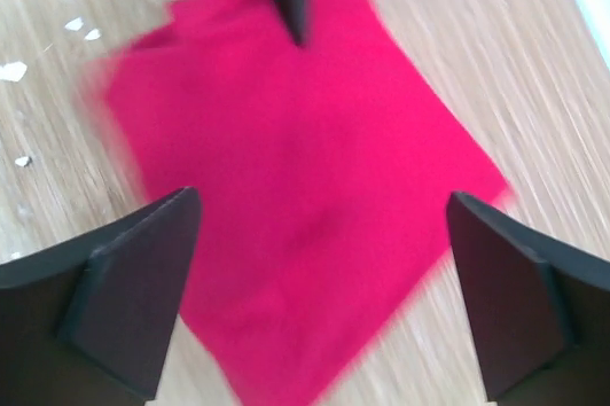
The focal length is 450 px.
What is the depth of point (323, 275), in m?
0.257
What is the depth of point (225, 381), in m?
0.233
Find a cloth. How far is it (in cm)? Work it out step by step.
Position in the image: (325, 157)
Endpoints: (171, 8), (390, 315)
Apparent size = √((390 − 171)² + (315 − 8)²) = 377 px
True size ≈ 22.3 cm
Distance = focal length × true size ÷ apparent size = 450 × 22.3 ÷ 377 = 26.6 cm
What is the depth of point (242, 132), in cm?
25.9
